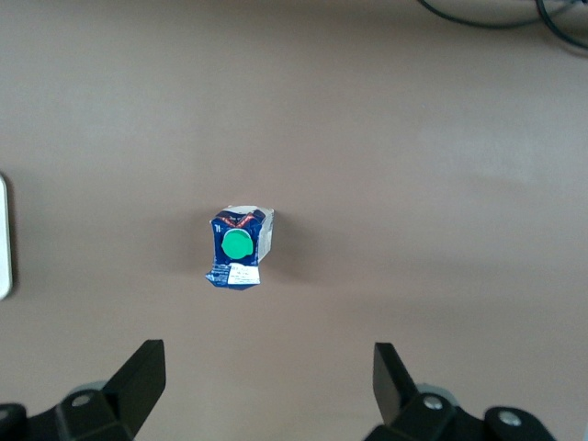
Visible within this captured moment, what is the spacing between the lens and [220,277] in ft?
1.31

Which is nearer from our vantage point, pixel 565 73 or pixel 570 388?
pixel 565 73

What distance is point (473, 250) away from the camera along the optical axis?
60.1cm

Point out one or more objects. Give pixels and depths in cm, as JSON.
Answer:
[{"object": "milk", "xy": [241, 249], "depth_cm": 39.4}]

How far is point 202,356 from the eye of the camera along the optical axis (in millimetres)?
617

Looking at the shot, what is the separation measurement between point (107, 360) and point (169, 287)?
0.18 meters

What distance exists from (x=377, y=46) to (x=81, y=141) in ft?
1.62

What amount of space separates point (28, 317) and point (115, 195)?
0.26 meters

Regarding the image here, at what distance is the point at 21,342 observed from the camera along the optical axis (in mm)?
606

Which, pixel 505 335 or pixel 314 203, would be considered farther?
pixel 505 335

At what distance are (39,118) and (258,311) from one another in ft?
1.54

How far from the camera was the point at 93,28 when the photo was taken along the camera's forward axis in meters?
0.54

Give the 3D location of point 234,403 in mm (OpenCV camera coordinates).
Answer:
(-110, 325, 631)

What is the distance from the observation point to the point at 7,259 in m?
0.58

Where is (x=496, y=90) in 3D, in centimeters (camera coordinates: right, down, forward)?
(32.2, -21.2, 56.7)

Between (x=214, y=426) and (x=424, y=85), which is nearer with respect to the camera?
(x=424, y=85)

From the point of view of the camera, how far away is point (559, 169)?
0.59 meters

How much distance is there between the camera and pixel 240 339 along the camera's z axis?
24.16 inches
